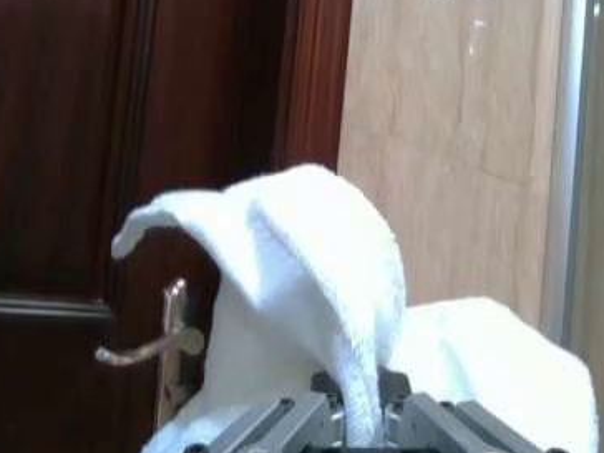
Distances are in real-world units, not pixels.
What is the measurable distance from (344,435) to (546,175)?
861 mm

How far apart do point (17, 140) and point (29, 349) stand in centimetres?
16.9

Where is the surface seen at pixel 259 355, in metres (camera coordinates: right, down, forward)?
(-0.015, 0.036, 0.202)

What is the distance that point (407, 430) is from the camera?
6.66 inches

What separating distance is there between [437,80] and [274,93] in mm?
262

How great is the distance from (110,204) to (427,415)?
55.2 cm

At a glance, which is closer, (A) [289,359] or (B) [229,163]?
(A) [289,359]

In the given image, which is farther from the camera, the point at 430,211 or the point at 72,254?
the point at 430,211

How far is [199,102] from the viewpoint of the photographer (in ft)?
2.265

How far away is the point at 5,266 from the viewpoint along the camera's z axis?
1.945ft

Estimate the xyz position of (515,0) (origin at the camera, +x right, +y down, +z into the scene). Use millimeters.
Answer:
(351, -279, 871)

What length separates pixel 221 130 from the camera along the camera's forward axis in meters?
0.702

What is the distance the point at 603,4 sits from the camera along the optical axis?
36.15 inches

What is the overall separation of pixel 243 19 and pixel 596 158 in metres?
0.623

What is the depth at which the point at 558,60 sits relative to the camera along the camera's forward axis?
943mm

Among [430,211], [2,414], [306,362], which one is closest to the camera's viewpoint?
[306,362]

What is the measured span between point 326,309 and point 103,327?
51.8 cm

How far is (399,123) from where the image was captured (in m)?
0.732

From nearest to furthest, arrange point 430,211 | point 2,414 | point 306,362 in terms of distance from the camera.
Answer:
point 306,362 → point 2,414 → point 430,211

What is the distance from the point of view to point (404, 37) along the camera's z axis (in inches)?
28.87

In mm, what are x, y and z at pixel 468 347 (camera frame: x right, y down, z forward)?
(68, 37, 219)

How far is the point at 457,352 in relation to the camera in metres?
0.217

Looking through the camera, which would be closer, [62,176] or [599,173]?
[62,176]
